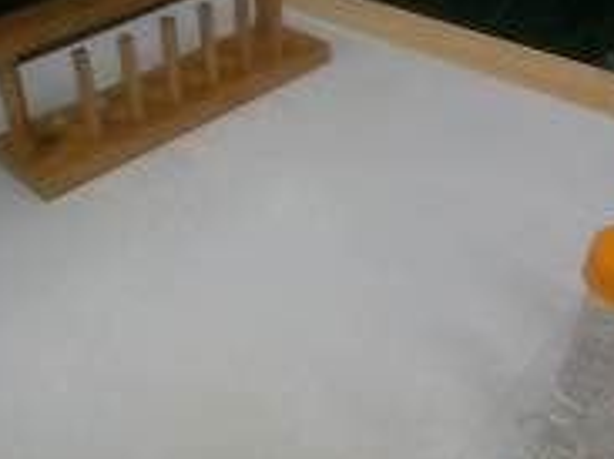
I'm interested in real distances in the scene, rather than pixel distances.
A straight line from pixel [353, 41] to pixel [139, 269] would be 28.7 centimeters long.
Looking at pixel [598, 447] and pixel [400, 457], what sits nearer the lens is pixel [598, 447].
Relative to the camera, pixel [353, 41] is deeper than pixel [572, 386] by 35.3 centimeters.
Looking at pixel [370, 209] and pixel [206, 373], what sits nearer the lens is pixel [206, 373].
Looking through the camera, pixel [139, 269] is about 36.0 centimeters away.
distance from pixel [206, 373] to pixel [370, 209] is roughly 13.7 centimeters
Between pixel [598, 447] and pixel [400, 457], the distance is 9.3 centimeters.
